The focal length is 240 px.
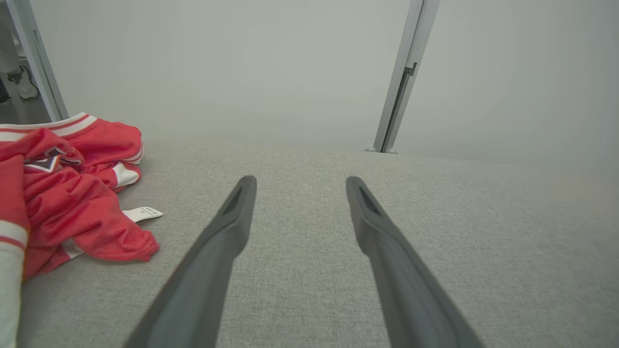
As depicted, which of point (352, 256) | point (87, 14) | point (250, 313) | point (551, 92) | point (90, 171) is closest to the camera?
point (250, 313)

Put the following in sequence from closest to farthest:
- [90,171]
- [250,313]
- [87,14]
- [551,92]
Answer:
[250,313] → [90,171] → [87,14] → [551,92]

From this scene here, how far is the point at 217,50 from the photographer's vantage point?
2.074 feet

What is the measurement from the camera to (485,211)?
0.306 metres

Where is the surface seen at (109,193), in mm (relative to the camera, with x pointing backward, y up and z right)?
(-238, -26, -205)

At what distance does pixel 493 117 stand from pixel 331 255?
2.470ft

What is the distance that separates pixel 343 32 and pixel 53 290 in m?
0.683

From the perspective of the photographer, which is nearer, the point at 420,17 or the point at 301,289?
the point at 301,289

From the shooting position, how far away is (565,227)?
291mm

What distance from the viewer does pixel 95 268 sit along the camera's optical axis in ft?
0.664

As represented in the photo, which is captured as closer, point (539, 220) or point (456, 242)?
point (456, 242)

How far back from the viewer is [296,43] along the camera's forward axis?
0.619 metres

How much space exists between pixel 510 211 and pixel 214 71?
2.353 feet

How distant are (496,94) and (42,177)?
930mm

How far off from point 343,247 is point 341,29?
0.564m

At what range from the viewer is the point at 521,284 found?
0.219m

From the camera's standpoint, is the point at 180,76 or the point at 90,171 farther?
the point at 180,76

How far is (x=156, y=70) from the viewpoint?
2.165 feet

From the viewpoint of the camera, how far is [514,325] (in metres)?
0.188

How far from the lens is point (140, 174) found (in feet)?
1.047

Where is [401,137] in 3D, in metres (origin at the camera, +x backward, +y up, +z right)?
(-0.752, 0.094, 0.293)

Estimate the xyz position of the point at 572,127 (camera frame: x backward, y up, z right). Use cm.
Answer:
(-70.6, 12.5, 83.0)

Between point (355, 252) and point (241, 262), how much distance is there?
111 millimetres
